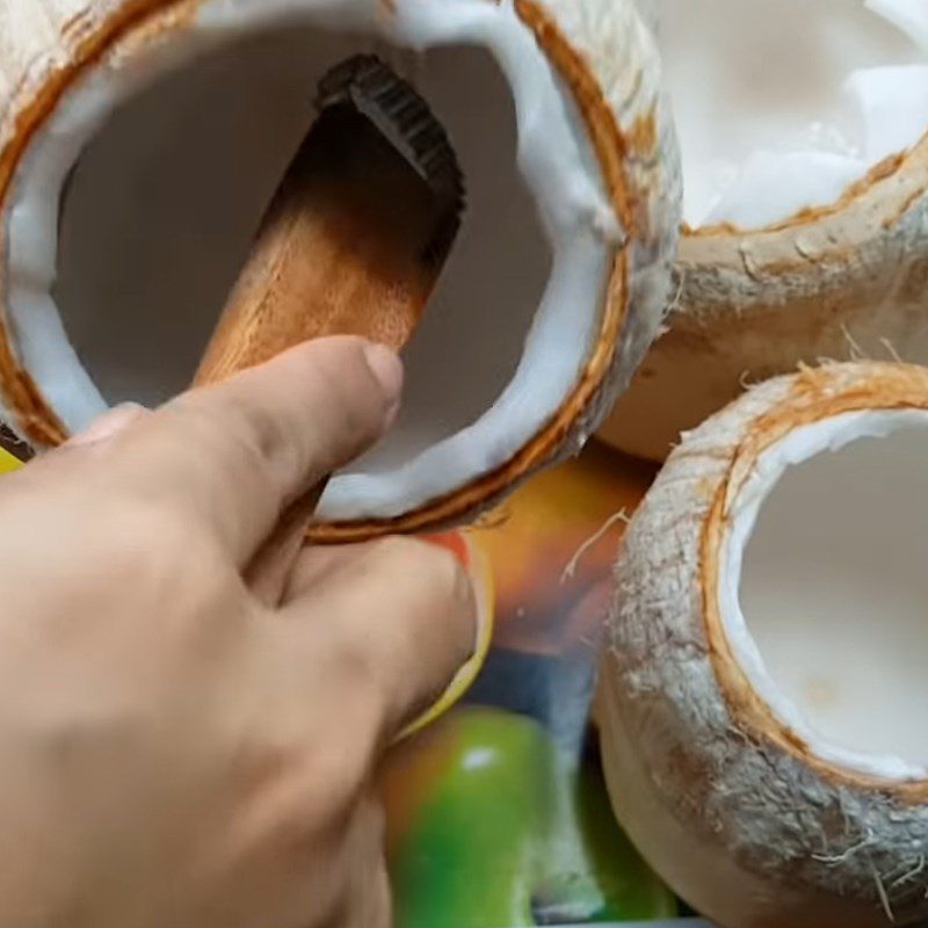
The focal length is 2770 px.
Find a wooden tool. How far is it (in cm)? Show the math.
Location: (343, 246)
Edge pixels: (251, 585), (399, 79)
Size in the image = sqrt((399 - 251)**2 + (585 - 79)**2) = 527 px
Physical size ~ 9.5 cm
Depth = focal length * physical size / size in the image = 2770 * 9.5 / 527 = 49.9 cm
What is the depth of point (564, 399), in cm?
48.3
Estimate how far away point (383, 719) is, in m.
0.424
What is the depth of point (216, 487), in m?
0.403
